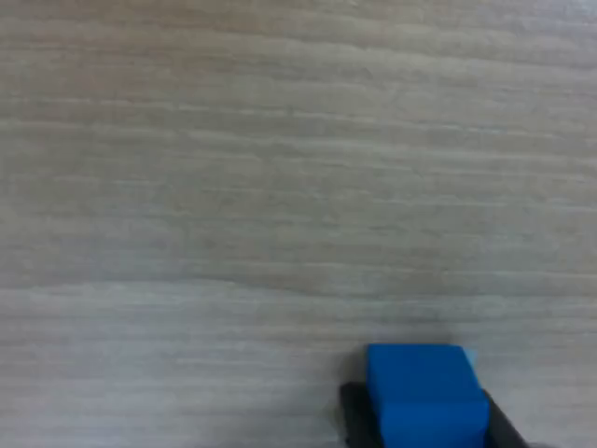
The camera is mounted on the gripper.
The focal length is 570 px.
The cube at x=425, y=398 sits 0.132 metres from the camera.
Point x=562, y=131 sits 0.140 metres from the camera.
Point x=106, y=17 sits 0.121 metres from the camera.
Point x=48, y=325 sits 0.145 metres from the camera.
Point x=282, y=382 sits 0.158 metres from the camera.
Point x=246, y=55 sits 0.127 metres from the camera.
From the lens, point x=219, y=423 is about 0.161 metres away.
